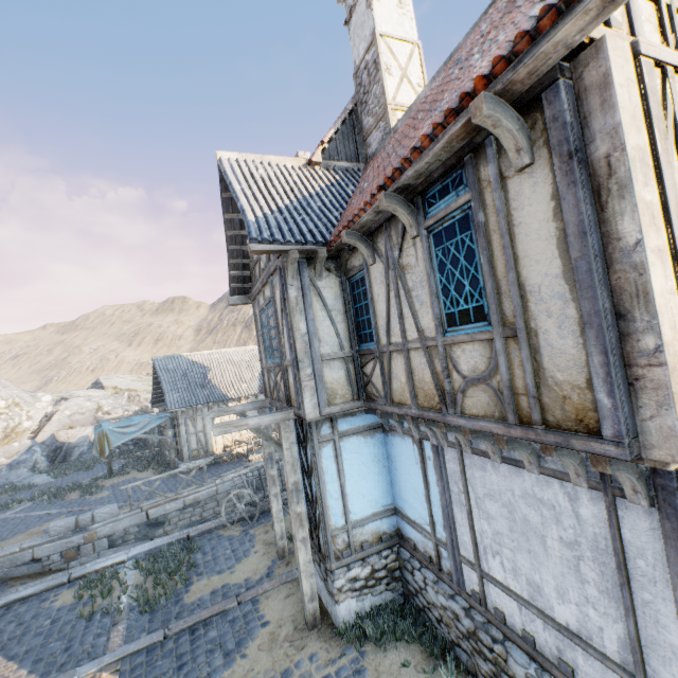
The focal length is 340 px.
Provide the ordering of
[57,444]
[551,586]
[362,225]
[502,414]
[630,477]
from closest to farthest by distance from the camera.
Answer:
[630,477]
[502,414]
[551,586]
[362,225]
[57,444]

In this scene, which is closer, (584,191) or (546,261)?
(584,191)

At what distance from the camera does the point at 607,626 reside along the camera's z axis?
3.34 meters

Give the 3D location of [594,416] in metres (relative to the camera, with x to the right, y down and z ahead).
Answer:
(2.00, 0.61, 2.65)

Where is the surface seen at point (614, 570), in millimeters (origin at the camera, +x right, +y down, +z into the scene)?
(2614, 2192, 3211)

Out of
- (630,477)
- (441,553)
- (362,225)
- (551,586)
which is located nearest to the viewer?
(630,477)

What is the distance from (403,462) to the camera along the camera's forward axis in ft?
21.5

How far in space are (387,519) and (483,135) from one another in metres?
6.83

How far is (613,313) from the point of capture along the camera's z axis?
2.52 metres

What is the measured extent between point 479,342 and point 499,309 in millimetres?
445

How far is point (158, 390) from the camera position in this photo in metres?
21.3

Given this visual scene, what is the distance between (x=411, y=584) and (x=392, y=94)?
10.6 m

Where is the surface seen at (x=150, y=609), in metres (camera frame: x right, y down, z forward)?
(-4.20, 6.04, 7.57)

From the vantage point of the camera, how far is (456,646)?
5.33 meters

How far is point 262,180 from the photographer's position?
741cm

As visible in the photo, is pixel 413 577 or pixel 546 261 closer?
pixel 546 261

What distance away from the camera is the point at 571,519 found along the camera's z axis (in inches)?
140

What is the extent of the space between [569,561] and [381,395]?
122 inches

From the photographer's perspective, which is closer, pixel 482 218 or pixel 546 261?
pixel 546 261

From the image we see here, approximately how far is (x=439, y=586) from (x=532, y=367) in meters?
4.68

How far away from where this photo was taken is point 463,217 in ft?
11.9

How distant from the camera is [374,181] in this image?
5383 millimetres

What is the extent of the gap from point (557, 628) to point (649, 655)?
96cm
